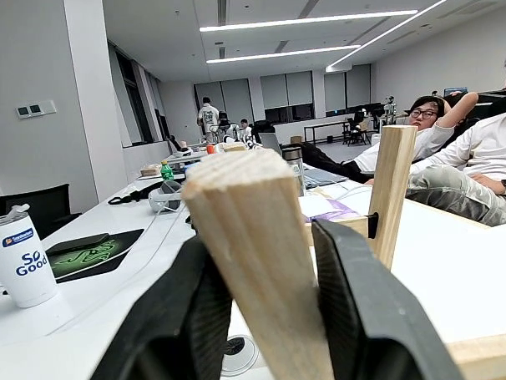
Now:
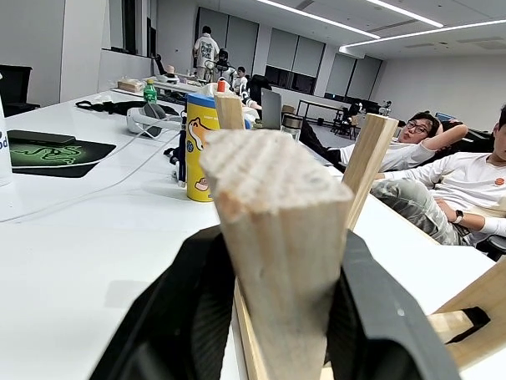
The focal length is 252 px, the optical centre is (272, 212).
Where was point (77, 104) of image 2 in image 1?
[109, 202]
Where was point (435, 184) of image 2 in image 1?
[467, 161]
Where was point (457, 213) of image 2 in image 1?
[504, 183]
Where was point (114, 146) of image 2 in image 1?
[142, 230]
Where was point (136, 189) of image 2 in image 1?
[163, 265]
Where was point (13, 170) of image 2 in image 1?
[58, 281]
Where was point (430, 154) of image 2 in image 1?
[449, 132]
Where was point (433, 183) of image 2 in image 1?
[465, 160]
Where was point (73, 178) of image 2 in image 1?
[110, 271]
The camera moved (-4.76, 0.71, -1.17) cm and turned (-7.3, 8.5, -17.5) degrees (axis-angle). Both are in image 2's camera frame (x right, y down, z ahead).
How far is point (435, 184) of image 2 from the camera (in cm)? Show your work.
In image 1: (467, 161)
Lens distortion: small
Without the rotation = (467, 161) rotated by (7.3, -8.5, 17.5) degrees = (426, 185)
Disparity in x = 426 − 435 = -9 px, too small to triangulate
Estimated depth ≈ 128.0 cm
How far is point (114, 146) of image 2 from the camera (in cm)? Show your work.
In image 1: (142, 230)
Lens distortion: small
Without the rotation = (142, 230) rotated by (7.3, -8.5, 17.5) degrees = (95, 148)
Disparity in x = 95 − 114 = -19 px
Pixels from centre = 95 − 272 = -177 px
Depth = (focal length × move right − pixels from centre × move ahead) / disparity = (252 × (-4.76) − (-177) × (-1.17)) / (-19) = (-1199.52 − 207.09) / (-19) = -1406.61 / (-19) = 74.0 cm
